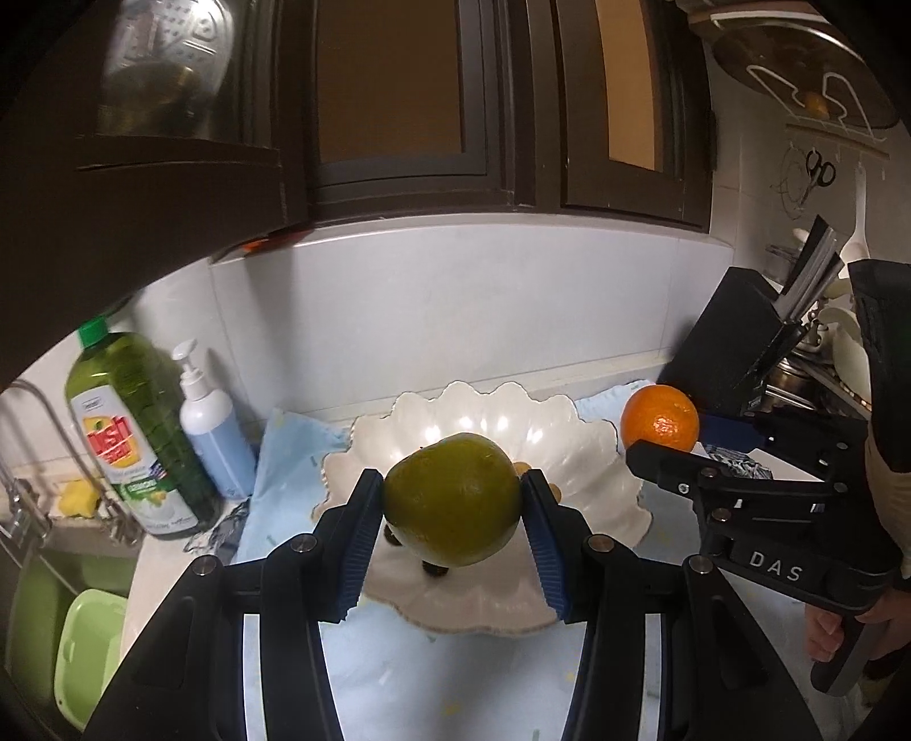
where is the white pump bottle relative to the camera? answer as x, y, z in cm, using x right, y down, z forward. (-22.7, 3.4, 27.8)
